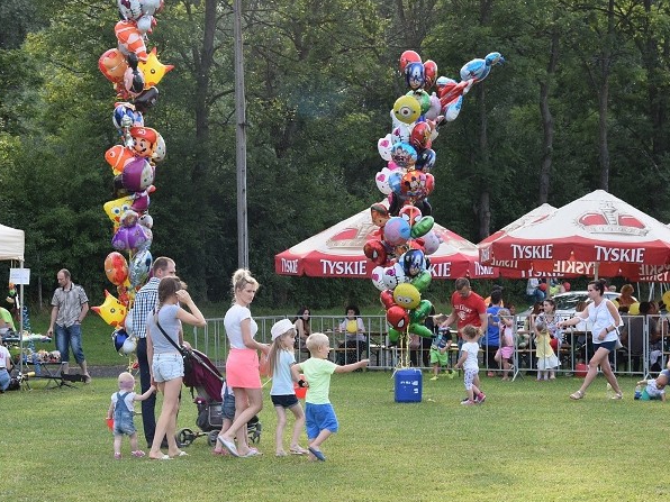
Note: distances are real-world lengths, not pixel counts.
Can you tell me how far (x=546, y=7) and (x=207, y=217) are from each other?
39.4ft

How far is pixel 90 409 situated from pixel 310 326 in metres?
12.5

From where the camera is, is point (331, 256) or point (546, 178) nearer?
point (331, 256)

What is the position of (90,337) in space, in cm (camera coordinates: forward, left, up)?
(3453, 614, -217)

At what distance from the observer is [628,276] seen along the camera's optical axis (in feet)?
99.1

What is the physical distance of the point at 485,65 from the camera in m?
19.8

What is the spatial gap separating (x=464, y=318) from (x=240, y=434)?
27.3 feet

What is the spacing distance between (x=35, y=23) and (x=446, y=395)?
28.1 meters

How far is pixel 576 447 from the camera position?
13.3m

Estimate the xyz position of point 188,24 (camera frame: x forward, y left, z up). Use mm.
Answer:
(38430, 4104, 6352)

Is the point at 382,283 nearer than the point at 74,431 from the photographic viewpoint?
No

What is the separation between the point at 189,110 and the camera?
40.6 m

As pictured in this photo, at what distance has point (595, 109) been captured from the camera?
4670 centimetres

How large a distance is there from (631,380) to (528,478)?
11893mm

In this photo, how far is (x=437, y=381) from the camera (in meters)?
23.4

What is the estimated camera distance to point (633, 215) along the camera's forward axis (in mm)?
25026

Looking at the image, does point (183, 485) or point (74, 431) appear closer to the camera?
point (183, 485)

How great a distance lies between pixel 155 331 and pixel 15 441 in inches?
110

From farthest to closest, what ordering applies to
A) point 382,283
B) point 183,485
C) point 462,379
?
point 462,379, point 382,283, point 183,485

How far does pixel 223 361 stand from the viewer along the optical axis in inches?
1094

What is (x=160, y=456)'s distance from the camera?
12.7 meters

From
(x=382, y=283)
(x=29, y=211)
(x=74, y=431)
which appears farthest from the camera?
(x=29, y=211)

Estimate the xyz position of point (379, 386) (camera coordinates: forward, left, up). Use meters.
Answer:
(22.13, -0.71, -2.19)
